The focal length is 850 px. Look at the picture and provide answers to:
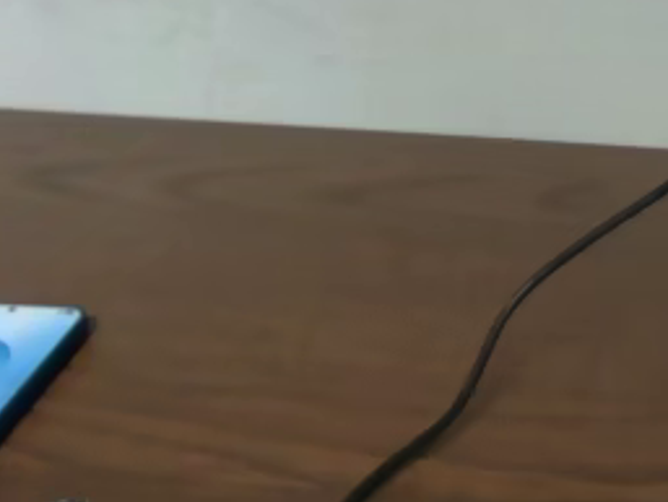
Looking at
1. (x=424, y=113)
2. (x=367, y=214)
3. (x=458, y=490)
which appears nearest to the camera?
(x=458, y=490)

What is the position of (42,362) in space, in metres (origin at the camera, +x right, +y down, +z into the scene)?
(-0.123, 0.049, 0.397)

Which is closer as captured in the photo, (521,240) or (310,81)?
(521,240)

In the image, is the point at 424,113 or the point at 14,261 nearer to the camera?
the point at 14,261

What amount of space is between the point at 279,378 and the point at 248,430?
0.112ft

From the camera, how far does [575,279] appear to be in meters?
0.438

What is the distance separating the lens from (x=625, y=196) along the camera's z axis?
20.28 inches

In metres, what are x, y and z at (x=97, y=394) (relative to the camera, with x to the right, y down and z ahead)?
(-0.099, 0.062, 0.391)

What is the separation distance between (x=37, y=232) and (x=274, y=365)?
0.200 metres

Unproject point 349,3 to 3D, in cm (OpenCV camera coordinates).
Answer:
(1.3, -17.0, 59.2)

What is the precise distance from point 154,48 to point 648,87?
1.159 feet

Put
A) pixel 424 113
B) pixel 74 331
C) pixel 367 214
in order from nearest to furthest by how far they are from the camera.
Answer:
pixel 74 331 < pixel 367 214 < pixel 424 113

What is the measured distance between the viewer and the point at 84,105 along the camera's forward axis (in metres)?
0.678

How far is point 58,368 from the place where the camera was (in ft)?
1.327

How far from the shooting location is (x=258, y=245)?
1.619ft

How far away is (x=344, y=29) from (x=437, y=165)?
11.7cm

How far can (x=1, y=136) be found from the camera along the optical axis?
0.658 meters

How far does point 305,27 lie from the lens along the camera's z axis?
1.991 ft

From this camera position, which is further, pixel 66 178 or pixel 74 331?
pixel 66 178

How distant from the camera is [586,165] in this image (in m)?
0.562

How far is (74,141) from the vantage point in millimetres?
642

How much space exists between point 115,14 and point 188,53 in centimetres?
5.5

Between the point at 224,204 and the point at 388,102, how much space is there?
153 millimetres
